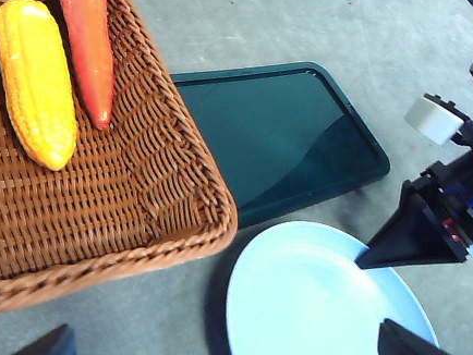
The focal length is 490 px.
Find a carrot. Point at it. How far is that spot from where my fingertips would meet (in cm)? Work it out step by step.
Where the fingertips would meet: pixel (232, 335), depth ≈ 12.3 cm
Carrot: pixel (85, 29), depth ≈ 38.1 cm
Forward = object depth - fingertip depth = 38.1 - 12.3 = 25.8 cm
Right of the fingertips ≈ -11.0 cm
Down from the fingertips ≈ -17.3 cm
Total distance = √(forward² + right² + down²) = √(25.8² + (-11.0)² + (-17.3)²) = 33.0 cm
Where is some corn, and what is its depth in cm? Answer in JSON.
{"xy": [35, 80], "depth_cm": 33.2}
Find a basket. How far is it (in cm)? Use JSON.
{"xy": [144, 188], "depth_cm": 37.3}
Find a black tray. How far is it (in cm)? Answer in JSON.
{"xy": [280, 134], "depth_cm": 49.8}
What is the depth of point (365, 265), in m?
0.432
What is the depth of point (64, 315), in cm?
31.9
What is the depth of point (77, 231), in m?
0.339
